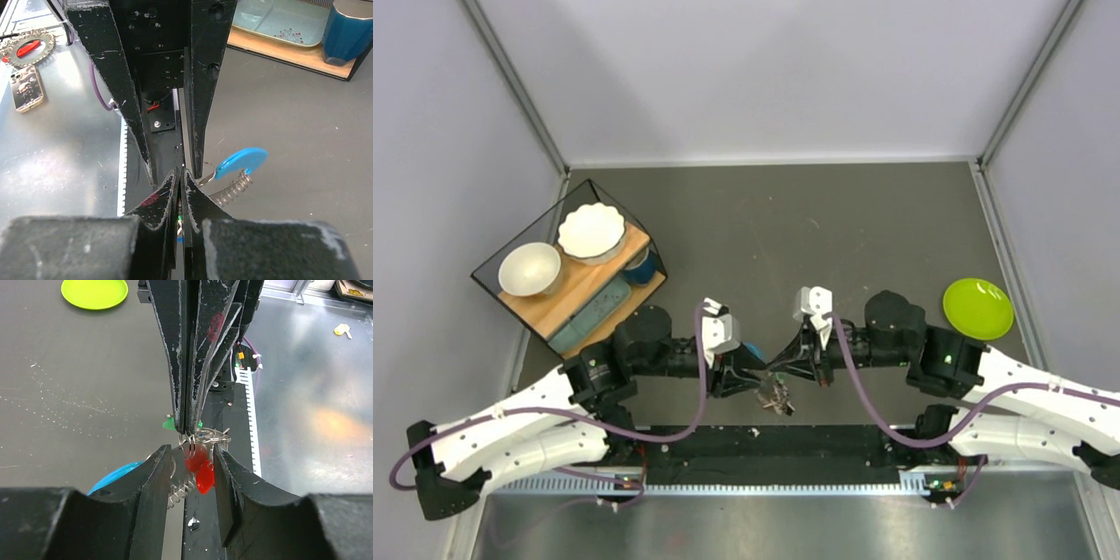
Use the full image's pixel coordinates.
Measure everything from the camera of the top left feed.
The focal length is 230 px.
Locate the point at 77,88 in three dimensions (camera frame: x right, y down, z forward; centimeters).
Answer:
(-27.3, -13.3, 57.0)

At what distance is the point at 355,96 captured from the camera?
438 mm

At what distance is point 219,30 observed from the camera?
11.3 cm

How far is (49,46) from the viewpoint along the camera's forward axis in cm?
66.2

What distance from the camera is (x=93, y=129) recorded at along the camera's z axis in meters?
0.504

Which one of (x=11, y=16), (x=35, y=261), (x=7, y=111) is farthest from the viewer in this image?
(x=11, y=16)

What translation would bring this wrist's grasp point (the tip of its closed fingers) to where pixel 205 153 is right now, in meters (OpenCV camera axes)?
(0.039, 0.001, 0.288)

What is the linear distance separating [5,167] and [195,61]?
55.6cm

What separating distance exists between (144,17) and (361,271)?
41.2cm

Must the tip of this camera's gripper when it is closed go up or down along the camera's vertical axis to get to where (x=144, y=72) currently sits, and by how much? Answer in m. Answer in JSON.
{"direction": "up", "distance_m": 0.070}

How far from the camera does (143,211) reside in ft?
0.264

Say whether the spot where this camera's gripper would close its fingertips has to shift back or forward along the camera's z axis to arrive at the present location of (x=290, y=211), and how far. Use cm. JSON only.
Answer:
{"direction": "forward", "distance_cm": 21.7}

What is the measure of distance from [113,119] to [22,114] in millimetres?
248

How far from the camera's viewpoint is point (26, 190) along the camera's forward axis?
460 millimetres

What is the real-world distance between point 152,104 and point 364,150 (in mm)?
408

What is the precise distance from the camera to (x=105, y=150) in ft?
1.555

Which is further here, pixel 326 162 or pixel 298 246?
pixel 326 162

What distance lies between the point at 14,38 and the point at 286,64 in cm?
81.4

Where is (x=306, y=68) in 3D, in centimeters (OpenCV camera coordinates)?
(25.5, -15.7, 48.1)

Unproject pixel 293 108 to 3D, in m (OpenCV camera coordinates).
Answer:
(0.212, -0.067, 0.449)

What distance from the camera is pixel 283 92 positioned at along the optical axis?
0.469 m

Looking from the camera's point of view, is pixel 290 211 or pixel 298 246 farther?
pixel 290 211

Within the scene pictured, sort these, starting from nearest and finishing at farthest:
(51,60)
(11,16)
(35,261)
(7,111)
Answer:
(35,261)
(7,111)
(51,60)
(11,16)

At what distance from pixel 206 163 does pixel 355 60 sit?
0.357 meters

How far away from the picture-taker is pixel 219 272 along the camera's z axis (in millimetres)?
30

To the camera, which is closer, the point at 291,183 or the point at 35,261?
the point at 35,261

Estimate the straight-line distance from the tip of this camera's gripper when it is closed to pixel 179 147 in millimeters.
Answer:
301
